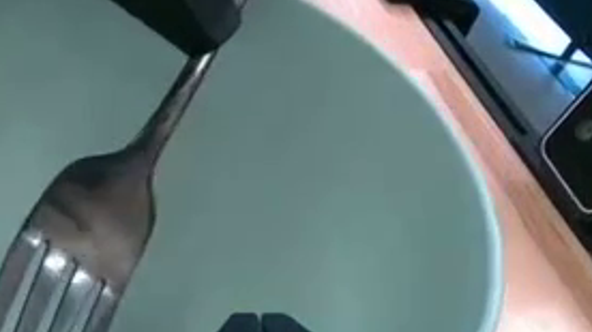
what depth is the surface at 365,326 at
Report lengths in metres.

0.171 meters

Is there a metal fork in view? (Y/N)

Y

What is the depth value of the surface at 239,285? Report lengths in metres.

0.198 meters

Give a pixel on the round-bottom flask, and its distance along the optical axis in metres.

round-bottom flask not found

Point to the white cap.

white cap not found

